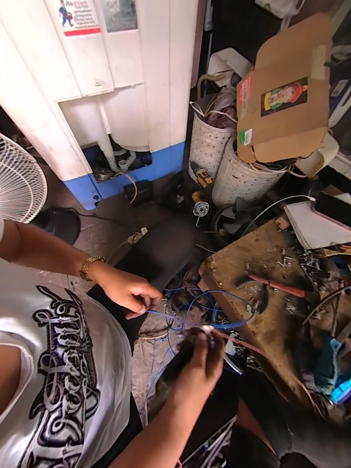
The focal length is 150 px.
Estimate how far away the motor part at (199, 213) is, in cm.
86.0
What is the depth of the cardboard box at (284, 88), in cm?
52.2
